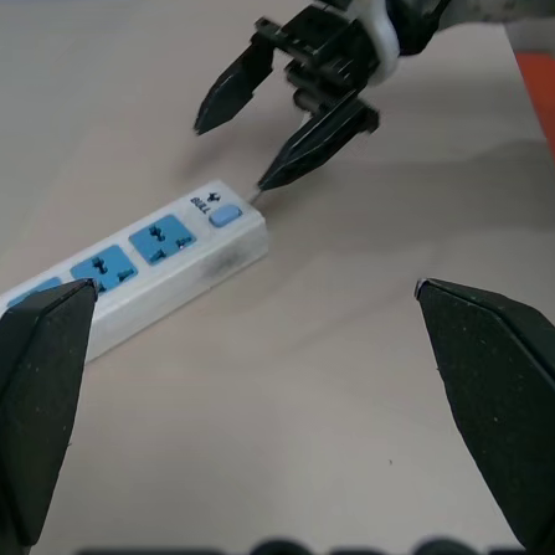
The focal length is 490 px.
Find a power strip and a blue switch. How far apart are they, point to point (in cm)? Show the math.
Power strip: at (193, 243), depth ~ 29.5 cm
Blue switch: at (229, 212), depth ~ 30.3 cm
Gap across the image ~ 2.9 cm
Depth gap = 30.3 - 29.5 = 0.8 cm
Distance = sqrt(gap across the image**2 + depth gap**2) = sqrt(2.9**2 + 0.8**2) = 3.0 cm
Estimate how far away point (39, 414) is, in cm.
7.3
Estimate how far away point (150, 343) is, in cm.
28.2
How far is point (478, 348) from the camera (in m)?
0.081
